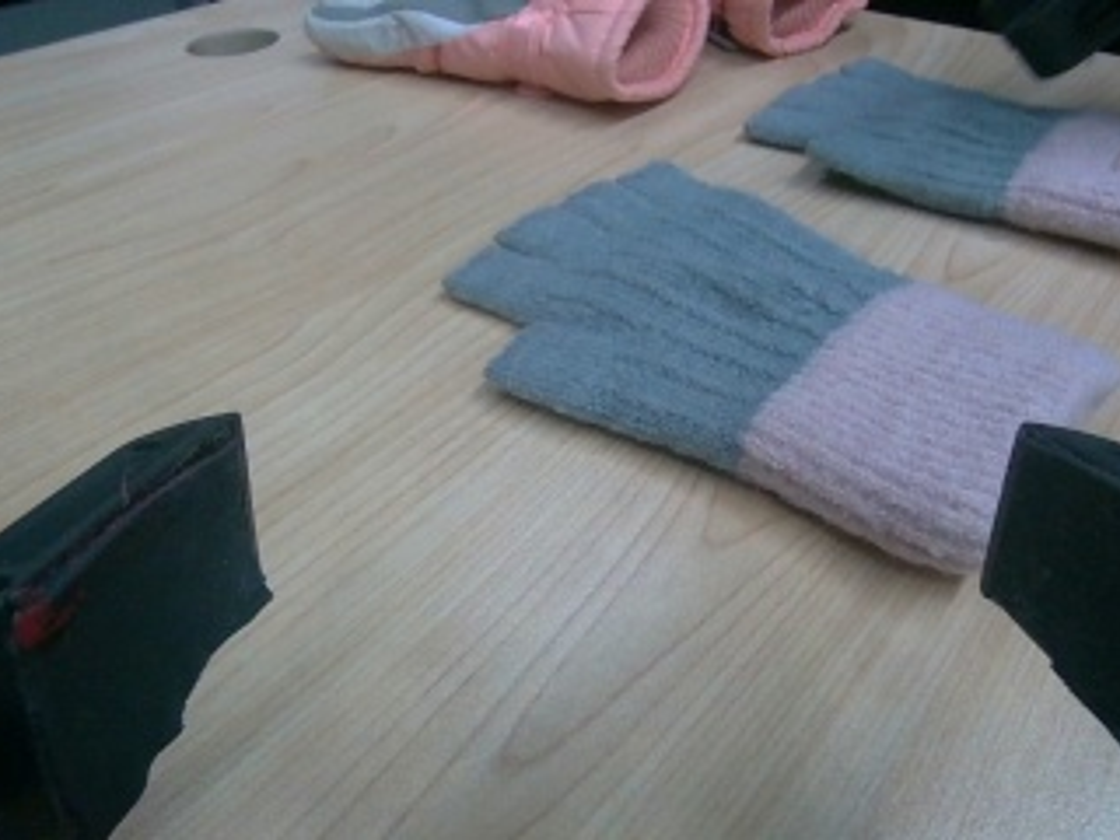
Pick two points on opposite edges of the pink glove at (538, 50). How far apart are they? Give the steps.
Real span ≈ 18.3 cm
Endpoints: (323, 50), (698, 50)
Span in pixels = 698 - 323 = 375 px
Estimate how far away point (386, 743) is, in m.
0.13
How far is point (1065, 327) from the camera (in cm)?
20.6
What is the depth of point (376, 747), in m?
0.13
